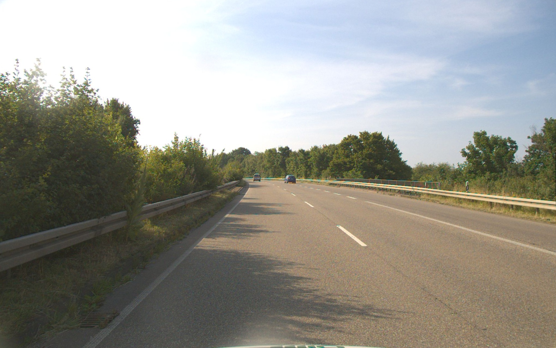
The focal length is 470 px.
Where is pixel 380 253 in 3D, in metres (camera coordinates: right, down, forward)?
(1.93, 1.54, 9.20)

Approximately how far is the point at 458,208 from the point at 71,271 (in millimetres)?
20625

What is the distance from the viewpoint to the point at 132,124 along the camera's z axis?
260 feet

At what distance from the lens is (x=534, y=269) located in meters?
7.82

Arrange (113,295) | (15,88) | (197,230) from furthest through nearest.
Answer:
(197,230) > (15,88) > (113,295)

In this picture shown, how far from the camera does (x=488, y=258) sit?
346 inches

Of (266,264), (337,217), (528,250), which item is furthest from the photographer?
(337,217)

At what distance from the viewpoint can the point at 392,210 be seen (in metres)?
20.4

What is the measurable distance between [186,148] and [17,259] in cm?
1504

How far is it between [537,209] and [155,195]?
15.7 metres

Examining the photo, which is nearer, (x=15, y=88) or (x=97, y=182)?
(x=97, y=182)

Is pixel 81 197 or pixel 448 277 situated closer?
pixel 81 197

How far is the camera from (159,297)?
589 cm

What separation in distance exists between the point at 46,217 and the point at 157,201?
7.88m

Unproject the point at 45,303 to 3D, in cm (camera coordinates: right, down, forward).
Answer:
(-242, 129, 477)

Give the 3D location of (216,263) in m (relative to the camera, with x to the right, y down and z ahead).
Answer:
(-1.14, 1.52, 8.05)

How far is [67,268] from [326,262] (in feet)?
13.5

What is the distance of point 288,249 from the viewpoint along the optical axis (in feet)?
31.6

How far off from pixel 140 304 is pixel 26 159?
2.07m

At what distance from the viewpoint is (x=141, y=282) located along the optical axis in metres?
6.66

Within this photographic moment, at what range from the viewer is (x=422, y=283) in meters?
6.68

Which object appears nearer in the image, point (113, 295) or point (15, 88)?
point (113, 295)

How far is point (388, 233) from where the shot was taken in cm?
1226
